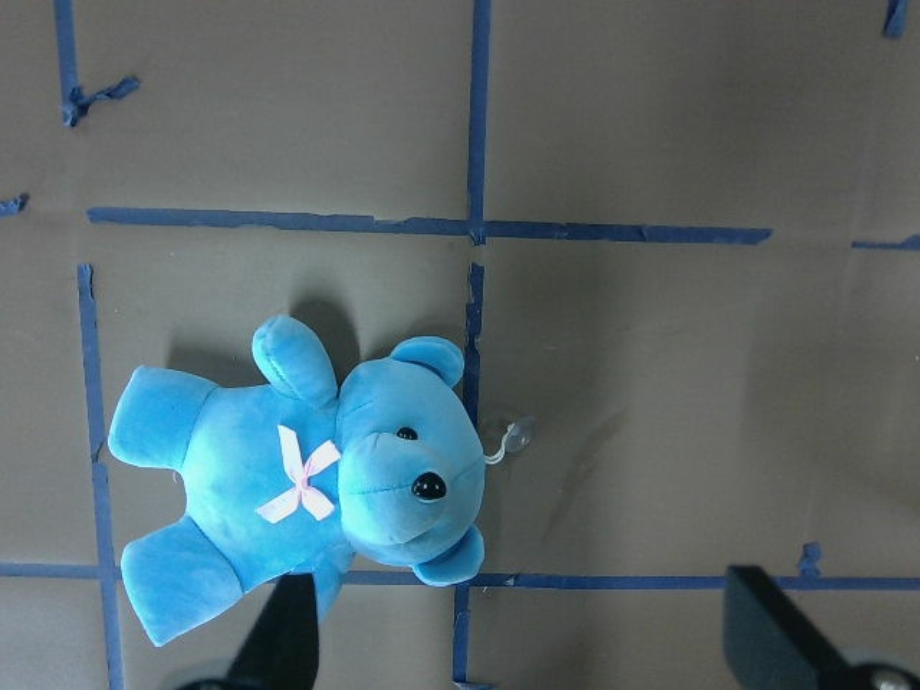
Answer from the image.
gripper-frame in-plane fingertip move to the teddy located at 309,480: 4.0 in left, 1.7 in down.
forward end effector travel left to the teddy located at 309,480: 8.6 in.
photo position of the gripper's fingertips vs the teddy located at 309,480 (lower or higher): Lower.
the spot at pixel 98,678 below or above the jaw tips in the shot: Below.
